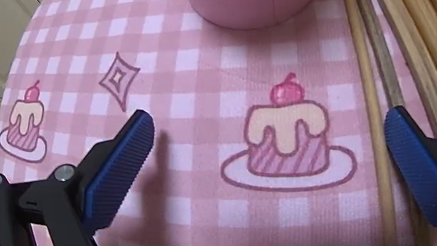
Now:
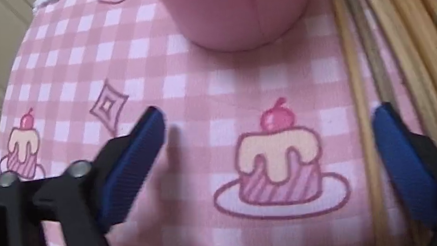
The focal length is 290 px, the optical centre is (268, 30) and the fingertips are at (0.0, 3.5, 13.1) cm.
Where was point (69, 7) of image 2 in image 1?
out of view
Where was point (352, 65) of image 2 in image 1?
[360, 46]
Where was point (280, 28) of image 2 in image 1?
[292, 10]
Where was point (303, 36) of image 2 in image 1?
[313, 18]
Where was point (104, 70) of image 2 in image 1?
[117, 44]
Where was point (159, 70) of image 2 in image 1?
[172, 45]
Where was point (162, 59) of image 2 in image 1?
[176, 35]
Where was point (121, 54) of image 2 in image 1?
[134, 29]
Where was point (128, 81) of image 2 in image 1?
[140, 55]
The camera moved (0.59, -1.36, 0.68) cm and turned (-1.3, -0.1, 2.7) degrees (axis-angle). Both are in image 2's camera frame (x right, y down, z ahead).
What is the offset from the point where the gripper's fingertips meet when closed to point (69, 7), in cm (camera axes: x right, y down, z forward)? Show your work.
Match in image 1: out of view, so can't triangulate
Depth ≈ 17.4 cm
Right of the camera ≈ -14.5 cm
Down from the camera ≈ -1.7 cm
Offset = (right, down, depth) - fingertips = (-14.5, -1.7, 17.4) - (0.0, 3.5, 13.1) = (-14.5, -5.2, 4.3) cm
Would the fingertips close on that exact spot? no
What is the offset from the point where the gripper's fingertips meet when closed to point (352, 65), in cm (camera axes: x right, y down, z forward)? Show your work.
Match in image 1: (360, 46)
Lens distortion: small
With the camera's turn undone = (360, 46) rotated by (1.3, 0.1, -2.7) degrees = (361, 35)
Shift in y = 35 - 65 = -30 px
Pixels from centre = 35 - 30 = 5 px
Depth = (focal length * move down - pixels from centre * move ahead) / shift = (290 * (-1.36) - 5 * 0.68) / (-30) = (-394.4 - 3.4) / (-30) = -397.8 / (-30) = 13.3 cm
Right of the camera ≈ 4.0 cm
Down from the camera ≈ 1.7 cm
Offset = (right, down, depth) - fingertips = (4.0, 1.7, 13.3) - (0.0, 3.5, 13.1) = (4.0, -1.8, 0.2) cm
Would the fingertips close on that exact spot? maybe
